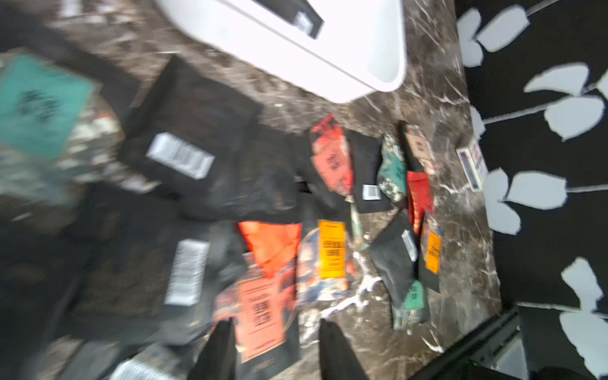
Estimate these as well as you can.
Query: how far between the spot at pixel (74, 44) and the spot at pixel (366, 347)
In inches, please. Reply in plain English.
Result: Roughly 13.3 in.
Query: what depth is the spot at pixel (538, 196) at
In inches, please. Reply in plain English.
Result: Depth: 22.9 in.
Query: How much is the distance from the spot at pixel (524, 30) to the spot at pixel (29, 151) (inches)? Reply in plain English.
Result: About 33.4 in apart.
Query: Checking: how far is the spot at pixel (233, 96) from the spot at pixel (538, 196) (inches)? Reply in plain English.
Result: My estimate is 26.5 in.
